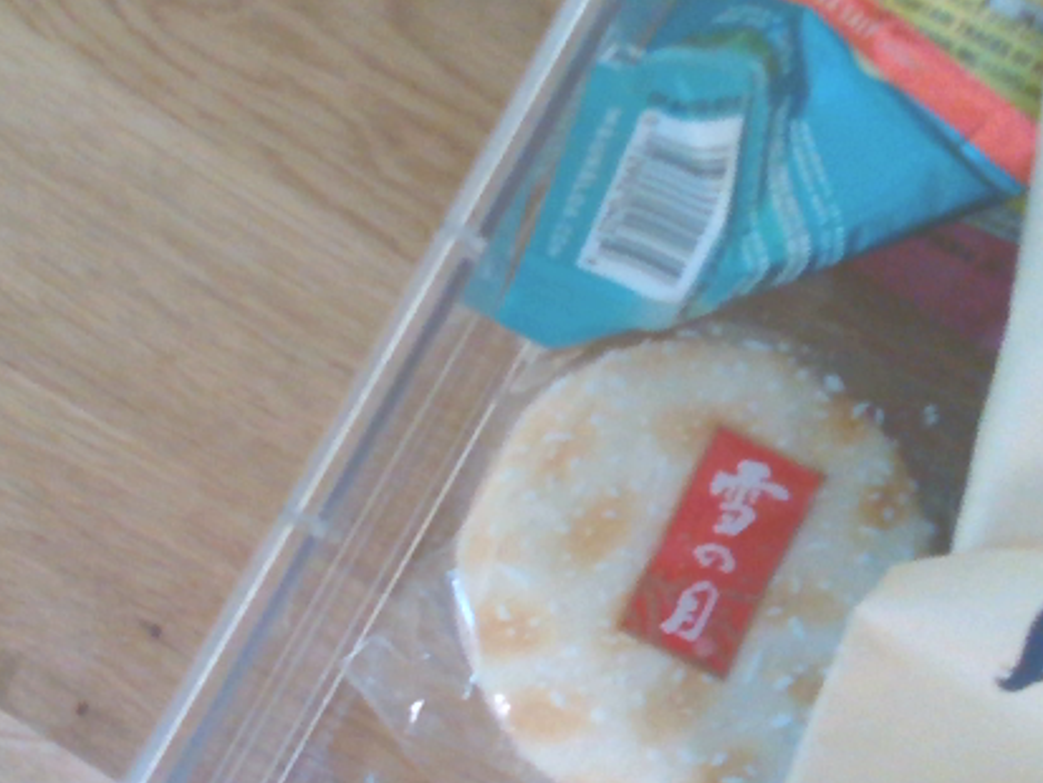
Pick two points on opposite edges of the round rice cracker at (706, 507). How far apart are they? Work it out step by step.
True span ≈ 7.2 cm
Opposite edges: (547, 775), (795, 361)
Span in pixels = √((795 - 547)² + (775 - 361)²) = 483 px
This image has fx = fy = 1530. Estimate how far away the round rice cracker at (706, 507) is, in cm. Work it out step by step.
Distance = focal length × true span / span in pixels = 1530 × 7.2 / 483 = 22.8 cm
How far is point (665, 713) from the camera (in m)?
0.23
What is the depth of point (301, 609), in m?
0.25
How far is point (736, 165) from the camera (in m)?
0.19
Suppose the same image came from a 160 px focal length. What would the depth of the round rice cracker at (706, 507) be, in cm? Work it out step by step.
Distance = focal length × true span / span in pixels = 160 × 7.2 / 483 = 2.4 cm
